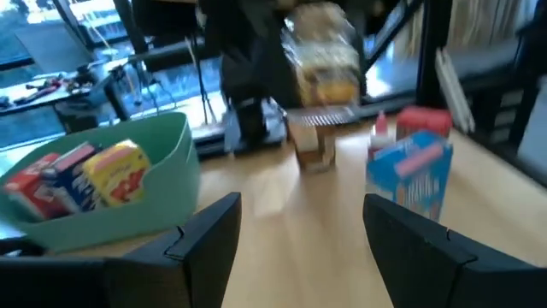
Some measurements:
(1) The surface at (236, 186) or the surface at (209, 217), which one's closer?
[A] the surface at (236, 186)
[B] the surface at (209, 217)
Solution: B
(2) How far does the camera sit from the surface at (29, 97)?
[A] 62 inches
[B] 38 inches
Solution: A
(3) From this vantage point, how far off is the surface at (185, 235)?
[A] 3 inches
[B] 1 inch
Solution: A
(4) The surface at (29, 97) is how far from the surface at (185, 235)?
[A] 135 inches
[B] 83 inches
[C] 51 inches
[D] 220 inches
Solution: B
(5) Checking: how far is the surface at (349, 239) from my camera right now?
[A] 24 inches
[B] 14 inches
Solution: B
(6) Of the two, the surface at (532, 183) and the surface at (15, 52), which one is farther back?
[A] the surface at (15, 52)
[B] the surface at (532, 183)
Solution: A
